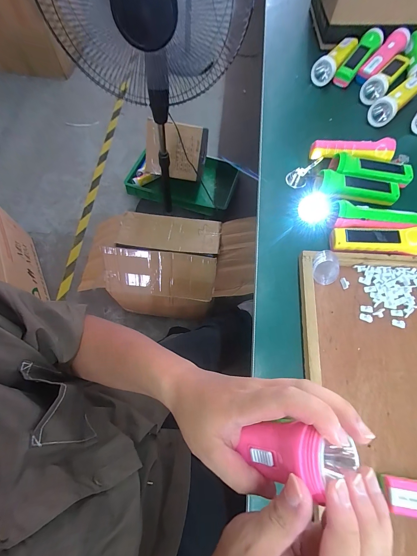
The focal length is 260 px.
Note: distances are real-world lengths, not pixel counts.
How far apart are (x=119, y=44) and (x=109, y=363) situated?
64.5 cm

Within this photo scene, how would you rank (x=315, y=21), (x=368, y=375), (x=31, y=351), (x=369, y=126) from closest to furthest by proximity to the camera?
(x=31, y=351) → (x=368, y=375) → (x=369, y=126) → (x=315, y=21)

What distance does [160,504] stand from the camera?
1.283ft

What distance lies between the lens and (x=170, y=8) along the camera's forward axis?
0.548m

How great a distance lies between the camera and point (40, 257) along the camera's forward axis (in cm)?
133.7

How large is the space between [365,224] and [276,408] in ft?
1.468

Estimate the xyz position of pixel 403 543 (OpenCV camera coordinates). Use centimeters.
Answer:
(25.4, 34.9, 31.6)

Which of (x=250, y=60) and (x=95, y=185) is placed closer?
(x=95, y=185)

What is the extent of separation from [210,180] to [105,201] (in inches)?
22.95

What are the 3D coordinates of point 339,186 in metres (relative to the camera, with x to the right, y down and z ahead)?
(0.252, -0.170, 0.541)

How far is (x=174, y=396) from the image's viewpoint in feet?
0.744

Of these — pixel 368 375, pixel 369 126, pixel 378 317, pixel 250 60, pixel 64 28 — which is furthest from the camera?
pixel 250 60

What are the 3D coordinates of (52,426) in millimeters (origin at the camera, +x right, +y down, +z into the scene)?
(-166, 159, 258)

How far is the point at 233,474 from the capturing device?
0.183 meters

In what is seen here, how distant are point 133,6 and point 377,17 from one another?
61.4 centimetres

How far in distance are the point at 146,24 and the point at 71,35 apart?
16.3 cm

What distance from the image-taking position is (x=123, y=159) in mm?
1548

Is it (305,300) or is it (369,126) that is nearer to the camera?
(305,300)

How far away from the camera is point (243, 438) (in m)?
0.198

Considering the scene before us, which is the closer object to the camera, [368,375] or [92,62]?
[368,375]

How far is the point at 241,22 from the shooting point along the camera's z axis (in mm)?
593

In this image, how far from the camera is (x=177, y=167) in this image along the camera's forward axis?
1.165 meters

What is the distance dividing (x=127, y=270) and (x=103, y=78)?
1.672 ft
